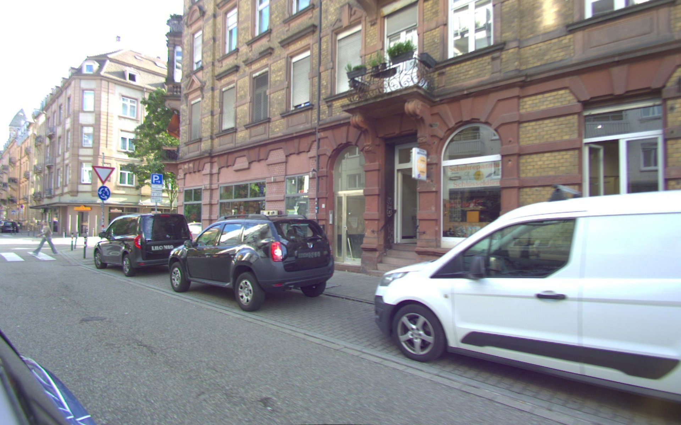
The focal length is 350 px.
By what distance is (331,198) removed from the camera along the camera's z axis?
1145 cm

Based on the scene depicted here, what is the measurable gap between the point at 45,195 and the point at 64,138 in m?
10.9

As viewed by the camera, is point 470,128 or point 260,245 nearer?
point 260,245

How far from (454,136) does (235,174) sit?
9.82 metres

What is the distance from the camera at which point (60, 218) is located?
37.4m

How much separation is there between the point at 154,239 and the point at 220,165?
6520 millimetres

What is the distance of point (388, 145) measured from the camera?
33.7ft

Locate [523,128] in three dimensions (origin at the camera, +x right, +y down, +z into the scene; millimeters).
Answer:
(4063, -1748, 7631)

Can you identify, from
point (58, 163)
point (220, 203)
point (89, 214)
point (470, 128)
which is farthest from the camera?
point (58, 163)

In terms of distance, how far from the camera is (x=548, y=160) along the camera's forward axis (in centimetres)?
726

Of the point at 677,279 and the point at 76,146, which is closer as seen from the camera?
the point at 677,279

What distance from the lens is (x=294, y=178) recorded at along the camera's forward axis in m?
12.6

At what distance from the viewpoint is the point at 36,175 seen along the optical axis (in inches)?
1867

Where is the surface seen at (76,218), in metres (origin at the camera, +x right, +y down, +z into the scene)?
(-25.27, 0.67, 34.53)

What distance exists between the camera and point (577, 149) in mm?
6964

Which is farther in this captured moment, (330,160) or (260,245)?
(330,160)

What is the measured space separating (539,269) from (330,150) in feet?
28.2

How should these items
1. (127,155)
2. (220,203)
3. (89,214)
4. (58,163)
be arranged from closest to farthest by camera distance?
(220,203)
(127,155)
(89,214)
(58,163)

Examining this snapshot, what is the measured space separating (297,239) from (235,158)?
9725mm

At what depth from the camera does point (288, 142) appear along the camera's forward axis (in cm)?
1287

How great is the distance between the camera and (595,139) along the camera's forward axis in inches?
276

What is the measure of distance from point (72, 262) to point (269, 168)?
9069mm

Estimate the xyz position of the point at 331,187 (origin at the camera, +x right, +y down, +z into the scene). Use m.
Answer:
(-0.13, -0.76, 11.42)
